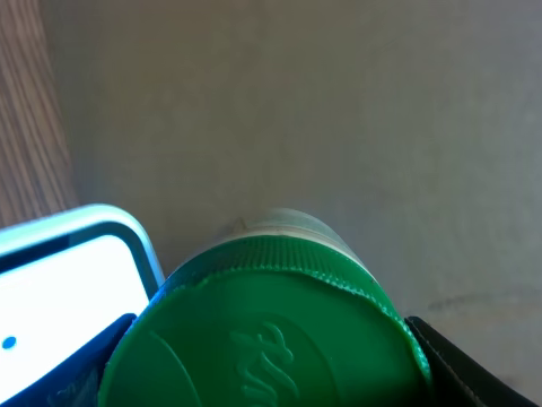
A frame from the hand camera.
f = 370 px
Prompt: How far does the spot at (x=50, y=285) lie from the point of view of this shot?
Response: around 13.1 cm

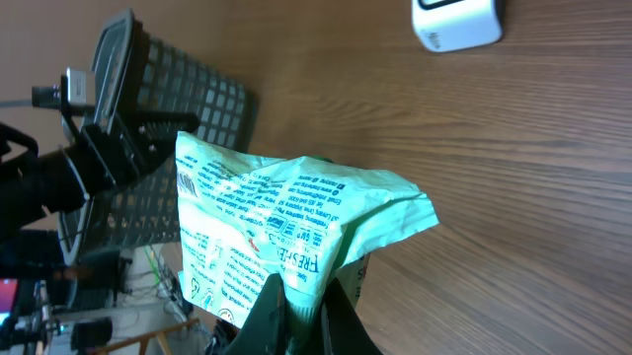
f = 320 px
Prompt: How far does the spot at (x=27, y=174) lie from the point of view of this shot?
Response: around 29.6 cm

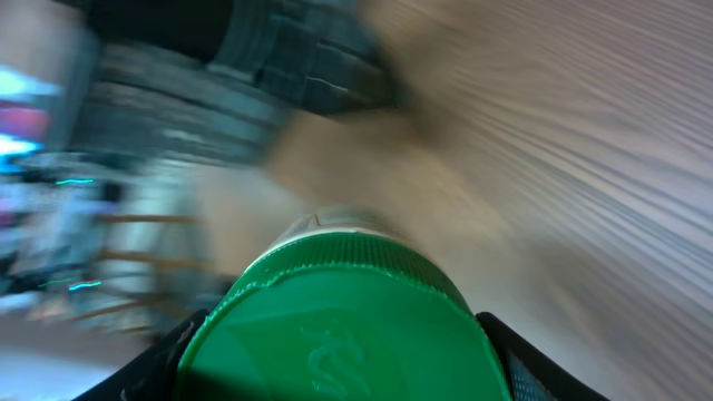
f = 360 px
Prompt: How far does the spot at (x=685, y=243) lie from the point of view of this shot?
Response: around 23.0 cm

